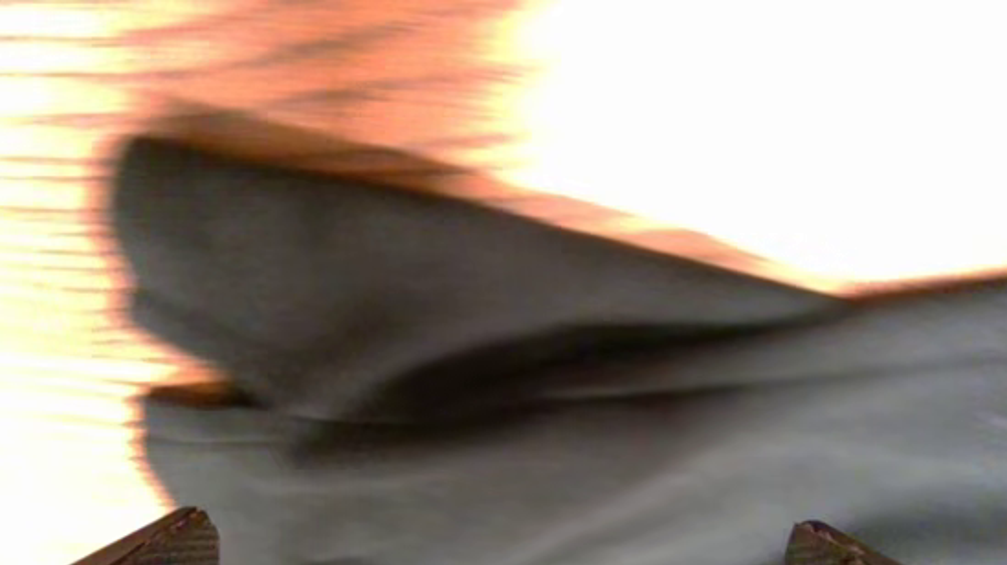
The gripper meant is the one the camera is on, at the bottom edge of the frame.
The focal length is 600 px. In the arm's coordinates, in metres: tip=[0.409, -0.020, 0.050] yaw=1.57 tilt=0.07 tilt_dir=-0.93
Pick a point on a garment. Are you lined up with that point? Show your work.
Garment: at (545, 422)
Where the gripper would land: (514, 359)
Error right in the image ≈ 0.008 m
Error up in the image ≈ -0.019 m
Image right, in the arm's axes = (cos(yaw), sin(yaw)) = (cos(1.57), sin(1.57)) = (0.001, 1.000)
Image up, in the arm's axes = (-sin(yaw), cos(yaw)) = (-1.000, 0.001)
Move = error right × image right + error up × image up = 0.008 × (0.001, 1.000) + (-0.019) × (-1.000, 0.001) = (0.019, 0.008) m
New position = tip + move = (0.409, -0.020) + (0.019, 0.008) = (0.428, -0.012) m
Length of the move = √(0.019² + 0.008²) = 0.021 m
Lined up (within 0.02 m)? 0.021 ≥ 0.02, so no
